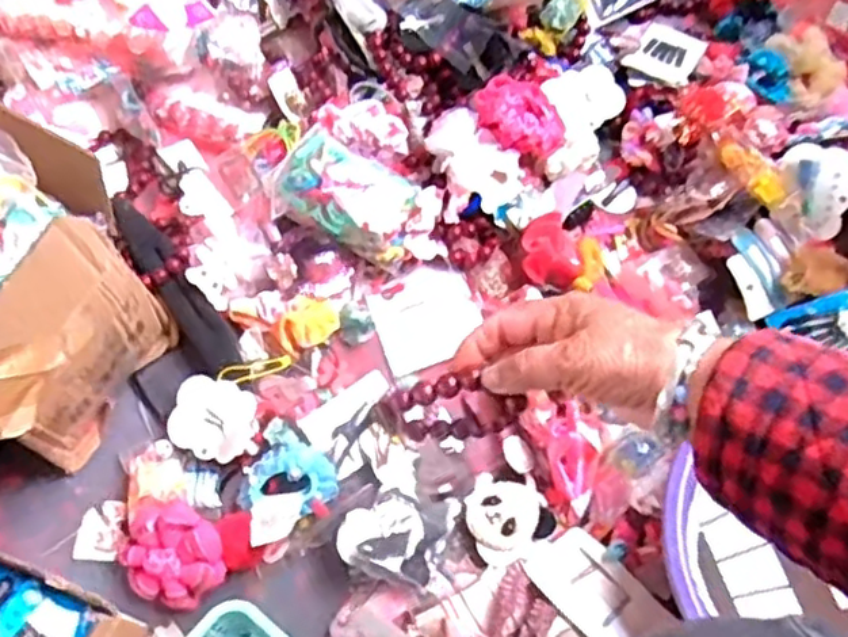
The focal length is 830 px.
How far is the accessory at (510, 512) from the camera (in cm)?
70.3
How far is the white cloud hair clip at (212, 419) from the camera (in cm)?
70.7
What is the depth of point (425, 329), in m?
0.789
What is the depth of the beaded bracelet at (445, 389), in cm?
49.3
